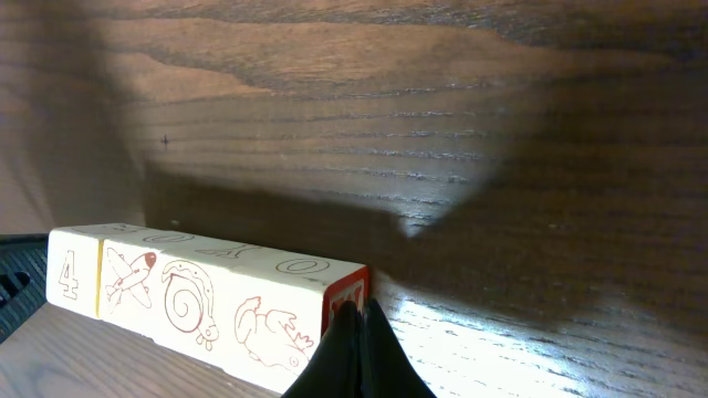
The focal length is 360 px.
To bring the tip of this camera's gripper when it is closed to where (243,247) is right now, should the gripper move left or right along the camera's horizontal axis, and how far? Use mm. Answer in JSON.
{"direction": "left", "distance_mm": 38}

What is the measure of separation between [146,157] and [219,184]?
4.7 cm

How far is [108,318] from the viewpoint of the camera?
0.411ft

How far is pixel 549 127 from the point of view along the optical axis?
8.0cm

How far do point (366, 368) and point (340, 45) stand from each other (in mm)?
84

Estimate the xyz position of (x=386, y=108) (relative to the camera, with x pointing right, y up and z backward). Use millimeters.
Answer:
(10, 24, -99)

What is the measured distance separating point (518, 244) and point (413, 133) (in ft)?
0.127

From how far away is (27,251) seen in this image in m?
0.138

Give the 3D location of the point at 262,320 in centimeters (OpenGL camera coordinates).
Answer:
(-2.3, -3.3, -9.6)

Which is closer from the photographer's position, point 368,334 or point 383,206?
point 368,334

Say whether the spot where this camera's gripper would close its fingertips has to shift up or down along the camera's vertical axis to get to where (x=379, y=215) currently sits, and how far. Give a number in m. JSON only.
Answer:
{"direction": "up", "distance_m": 0.030}

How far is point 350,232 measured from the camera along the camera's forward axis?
0.367 ft

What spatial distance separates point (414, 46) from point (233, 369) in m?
0.101

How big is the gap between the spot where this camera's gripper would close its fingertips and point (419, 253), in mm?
28

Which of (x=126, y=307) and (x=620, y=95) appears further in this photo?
(x=126, y=307)

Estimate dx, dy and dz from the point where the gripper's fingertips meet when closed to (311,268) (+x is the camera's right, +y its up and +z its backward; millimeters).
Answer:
(-11, 14, -12)

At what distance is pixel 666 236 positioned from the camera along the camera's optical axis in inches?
2.87

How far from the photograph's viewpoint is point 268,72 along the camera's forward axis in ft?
0.384

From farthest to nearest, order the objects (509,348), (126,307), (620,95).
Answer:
(126,307), (509,348), (620,95)

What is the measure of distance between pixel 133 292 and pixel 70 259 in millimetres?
36

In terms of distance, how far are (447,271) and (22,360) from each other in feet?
1.237

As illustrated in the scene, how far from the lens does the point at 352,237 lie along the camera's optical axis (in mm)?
112

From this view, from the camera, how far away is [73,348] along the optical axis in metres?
0.238

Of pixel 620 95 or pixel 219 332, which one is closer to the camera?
pixel 620 95

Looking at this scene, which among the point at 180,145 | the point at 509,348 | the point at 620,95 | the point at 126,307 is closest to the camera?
the point at 620,95

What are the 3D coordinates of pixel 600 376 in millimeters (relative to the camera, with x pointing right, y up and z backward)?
(59, -42, -84)

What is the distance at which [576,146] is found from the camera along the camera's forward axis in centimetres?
7.8
